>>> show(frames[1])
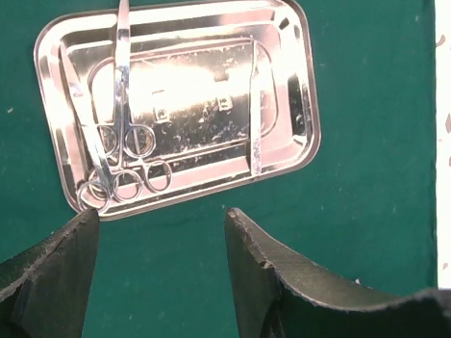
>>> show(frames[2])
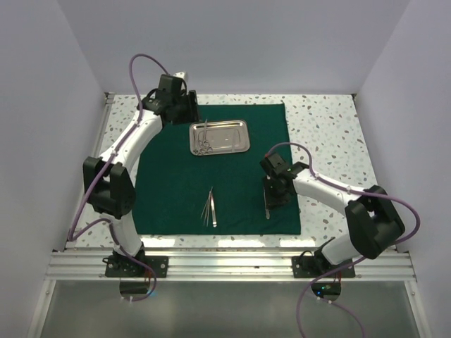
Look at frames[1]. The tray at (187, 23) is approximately 17cm in width.
